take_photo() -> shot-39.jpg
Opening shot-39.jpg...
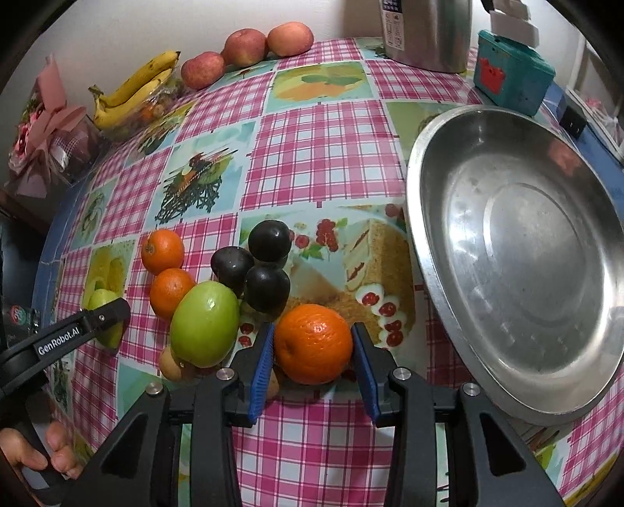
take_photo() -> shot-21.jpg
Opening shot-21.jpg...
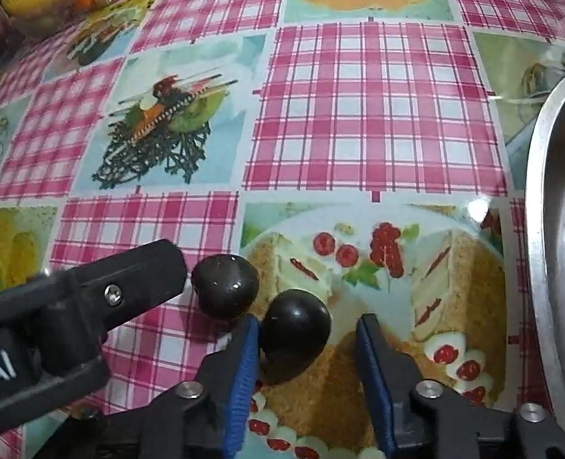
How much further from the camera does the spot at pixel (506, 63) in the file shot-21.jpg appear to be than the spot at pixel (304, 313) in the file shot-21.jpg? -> Approx. 4.0 centimeters
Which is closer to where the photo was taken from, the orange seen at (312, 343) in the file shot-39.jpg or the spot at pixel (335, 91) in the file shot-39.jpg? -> The orange seen at (312, 343) in the file shot-39.jpg
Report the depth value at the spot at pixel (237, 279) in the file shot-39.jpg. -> Approx. 13.5 centimeters
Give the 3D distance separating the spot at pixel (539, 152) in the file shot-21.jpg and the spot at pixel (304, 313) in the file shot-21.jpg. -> Approx. 10.3 centimeters
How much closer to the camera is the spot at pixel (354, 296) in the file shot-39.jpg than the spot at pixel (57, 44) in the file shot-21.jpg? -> 15.4 centimeters
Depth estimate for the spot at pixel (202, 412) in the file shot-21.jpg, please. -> Approx. 7.3 centimeters
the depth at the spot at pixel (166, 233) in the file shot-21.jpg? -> Approx. 16.1 centimeters
